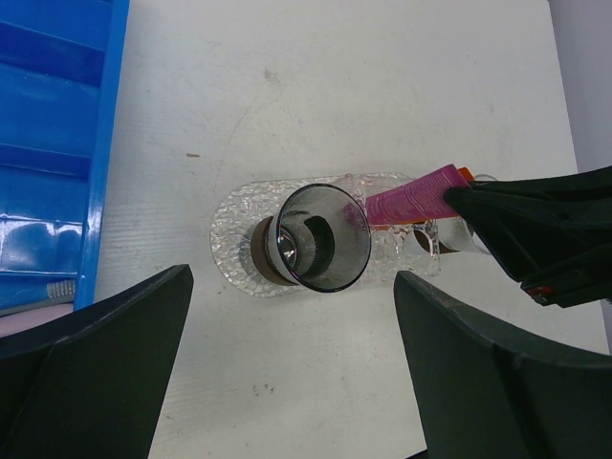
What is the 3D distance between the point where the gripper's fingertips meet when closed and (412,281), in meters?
0.05

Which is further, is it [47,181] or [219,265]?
[219,265]

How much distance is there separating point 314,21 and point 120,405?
46.3 centimetres

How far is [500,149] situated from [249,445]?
1.783 ft

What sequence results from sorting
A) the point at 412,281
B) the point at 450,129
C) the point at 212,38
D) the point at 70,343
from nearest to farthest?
the point at 70,343 → the point at 412,281 → the point at 212,38 → the point at 450,129

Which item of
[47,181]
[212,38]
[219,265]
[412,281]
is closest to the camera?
[412,281]

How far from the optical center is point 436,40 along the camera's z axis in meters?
0.55

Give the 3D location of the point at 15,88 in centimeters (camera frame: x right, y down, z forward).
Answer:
(-22.5, -11.4, 29.0)

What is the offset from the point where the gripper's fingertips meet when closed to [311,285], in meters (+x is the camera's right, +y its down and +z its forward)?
(0.010, 0.020, 0.120)

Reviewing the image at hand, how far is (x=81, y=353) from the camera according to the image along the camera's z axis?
79mm

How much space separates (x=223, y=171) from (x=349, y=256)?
0.15 metres

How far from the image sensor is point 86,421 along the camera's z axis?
81 mm

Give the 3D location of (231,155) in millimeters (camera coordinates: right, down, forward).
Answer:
(-72, -78, 375)

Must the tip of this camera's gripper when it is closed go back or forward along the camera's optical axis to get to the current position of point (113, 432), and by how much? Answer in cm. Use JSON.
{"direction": "back", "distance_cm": 5.7}

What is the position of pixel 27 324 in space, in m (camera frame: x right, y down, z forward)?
(-0.200, 0.066, 0.269)

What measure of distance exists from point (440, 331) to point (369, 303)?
33.8 cm

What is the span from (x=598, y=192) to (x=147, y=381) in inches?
9.85

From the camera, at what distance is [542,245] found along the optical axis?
0.24 metres

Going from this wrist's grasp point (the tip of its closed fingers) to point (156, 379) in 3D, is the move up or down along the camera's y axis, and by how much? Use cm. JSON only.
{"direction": "down", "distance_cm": 2.9}

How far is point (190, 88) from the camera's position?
1.191 ft

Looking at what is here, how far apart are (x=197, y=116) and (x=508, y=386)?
357mm

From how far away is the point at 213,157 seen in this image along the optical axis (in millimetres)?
365

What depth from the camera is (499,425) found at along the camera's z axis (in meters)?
0.07

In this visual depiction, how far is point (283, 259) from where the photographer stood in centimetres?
26.2

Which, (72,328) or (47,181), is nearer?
(72,328)

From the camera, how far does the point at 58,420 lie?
72 millimetres
